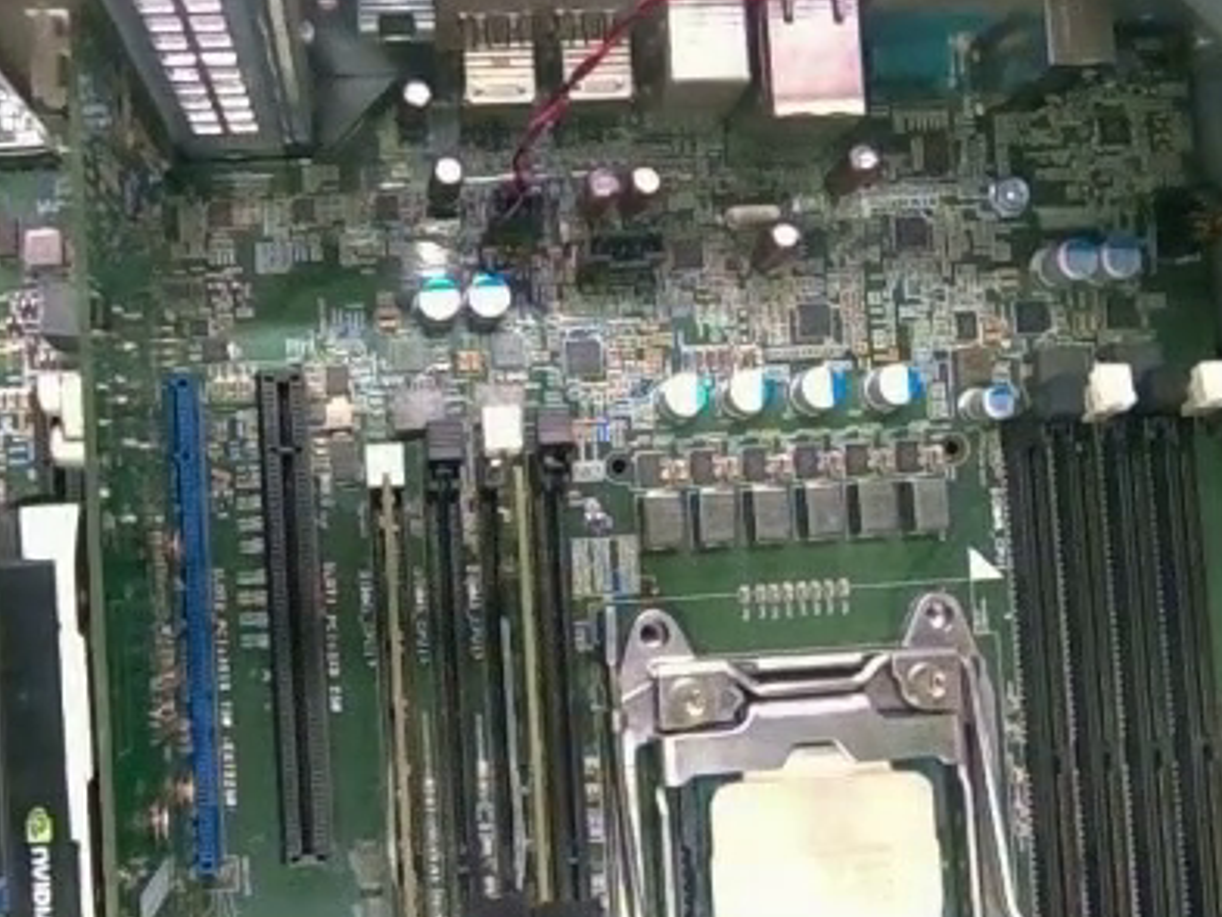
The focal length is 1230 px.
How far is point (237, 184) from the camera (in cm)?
23.6
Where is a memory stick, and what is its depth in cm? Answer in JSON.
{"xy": [511, 688], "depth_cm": 23.1}
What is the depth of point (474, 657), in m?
0.231
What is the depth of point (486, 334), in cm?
23.7
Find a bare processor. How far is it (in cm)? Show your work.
Location: (810, 875)
Opposite edges: (710, 881), (943, 881)
Apparent size = 943 − 710 = 233 px
True size ≈ 4.4 cm
Depth = focal length × true size ÷ apparent size = 1230 × 4.4 ÷ 233 = 23.2 cm
